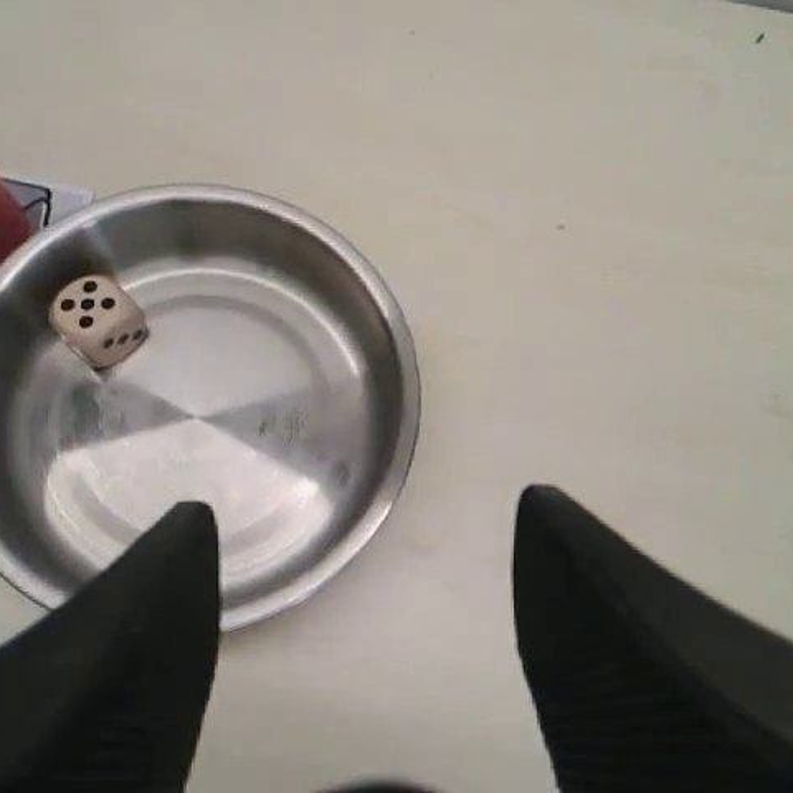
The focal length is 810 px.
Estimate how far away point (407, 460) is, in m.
0.306
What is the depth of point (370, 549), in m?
0.331
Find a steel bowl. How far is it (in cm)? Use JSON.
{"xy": [352, 313], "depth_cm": 34.5}
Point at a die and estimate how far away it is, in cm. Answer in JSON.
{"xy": [98, 319], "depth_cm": 32.9}
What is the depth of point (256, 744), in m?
0.304
